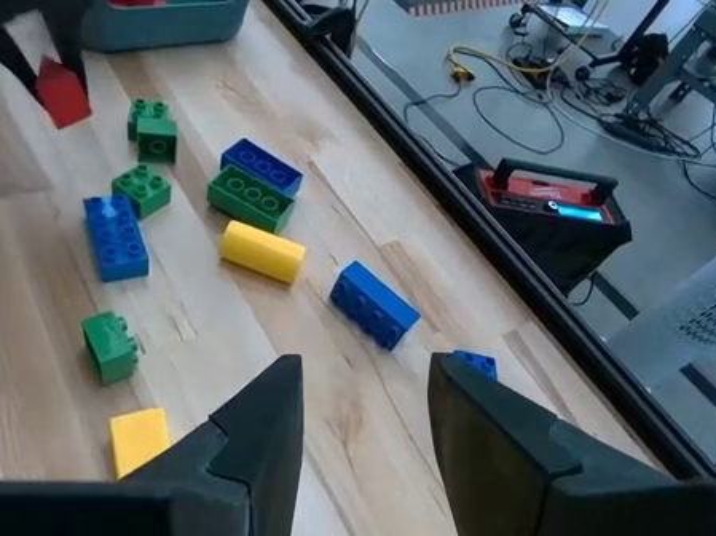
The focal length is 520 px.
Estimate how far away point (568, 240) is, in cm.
142.0
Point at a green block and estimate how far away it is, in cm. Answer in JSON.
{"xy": [106, 335], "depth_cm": 30.7}
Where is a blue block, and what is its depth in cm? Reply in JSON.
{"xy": [364, 297], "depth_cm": 37.6}
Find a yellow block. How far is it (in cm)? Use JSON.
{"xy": [259, 249], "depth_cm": 38.3}
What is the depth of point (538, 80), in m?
2.877
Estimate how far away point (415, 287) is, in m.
0.433
